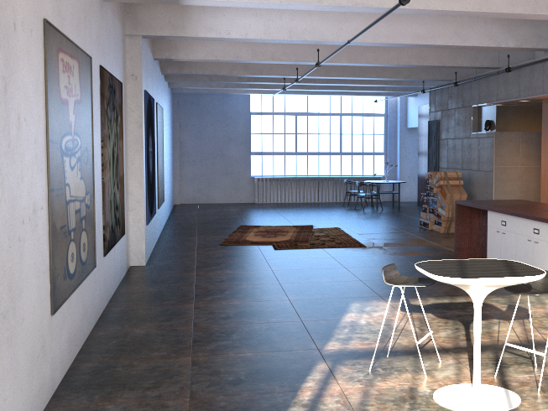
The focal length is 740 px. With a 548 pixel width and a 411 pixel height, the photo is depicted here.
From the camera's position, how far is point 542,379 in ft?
18.3

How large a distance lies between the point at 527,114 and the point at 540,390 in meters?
10.4

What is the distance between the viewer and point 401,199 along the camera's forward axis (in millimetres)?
24894

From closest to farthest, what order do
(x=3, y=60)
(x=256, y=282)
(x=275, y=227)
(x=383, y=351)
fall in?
(x=3, y=60), (x=383, y=351), (x=256, y=282), (x=275, y=227)

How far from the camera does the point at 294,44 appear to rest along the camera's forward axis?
14405 millimetres

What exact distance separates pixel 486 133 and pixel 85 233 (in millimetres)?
9973

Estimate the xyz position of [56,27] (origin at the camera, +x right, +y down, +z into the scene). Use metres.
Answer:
(-1.65, -1.37, 5.92)

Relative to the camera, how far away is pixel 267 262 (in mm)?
11841

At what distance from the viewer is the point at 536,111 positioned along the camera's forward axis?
1471cm

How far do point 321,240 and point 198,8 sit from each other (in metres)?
5.17

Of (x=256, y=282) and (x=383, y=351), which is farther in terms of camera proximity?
(x=256, y=282)

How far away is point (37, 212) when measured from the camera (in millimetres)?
5171

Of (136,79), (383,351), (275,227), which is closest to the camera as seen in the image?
(383,351)

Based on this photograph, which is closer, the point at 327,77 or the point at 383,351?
the point at 383,351

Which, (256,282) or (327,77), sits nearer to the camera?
(256,282)

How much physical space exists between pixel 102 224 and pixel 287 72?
31.5 feet

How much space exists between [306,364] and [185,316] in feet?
7.37

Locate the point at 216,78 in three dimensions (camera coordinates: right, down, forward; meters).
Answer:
(-1.41, -3.19, 18.91)

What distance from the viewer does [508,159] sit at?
14.5 meters

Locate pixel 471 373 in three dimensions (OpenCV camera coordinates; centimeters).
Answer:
(157, 134, 579)

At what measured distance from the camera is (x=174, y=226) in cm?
1755

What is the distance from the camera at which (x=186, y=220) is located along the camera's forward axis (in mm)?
18953

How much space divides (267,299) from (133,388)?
3.33 m
